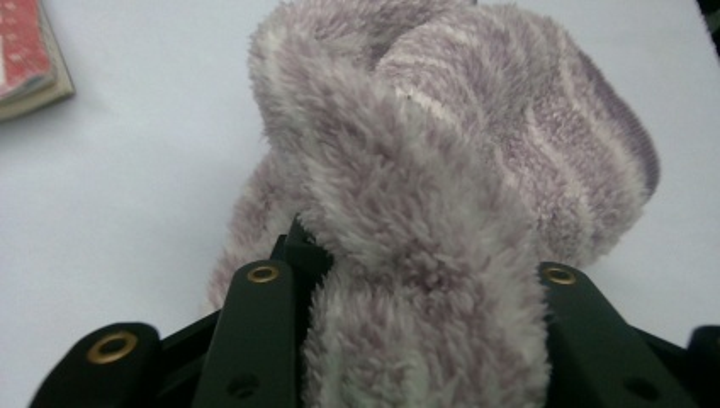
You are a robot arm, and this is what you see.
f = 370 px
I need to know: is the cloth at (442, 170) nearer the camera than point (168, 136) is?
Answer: yes
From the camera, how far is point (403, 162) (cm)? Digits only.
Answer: 6.7
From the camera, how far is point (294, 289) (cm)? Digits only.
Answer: 7.2
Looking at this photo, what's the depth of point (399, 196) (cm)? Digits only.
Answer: 6.6
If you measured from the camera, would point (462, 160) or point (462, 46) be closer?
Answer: point (462, 160)
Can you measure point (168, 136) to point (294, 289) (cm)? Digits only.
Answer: 9.5
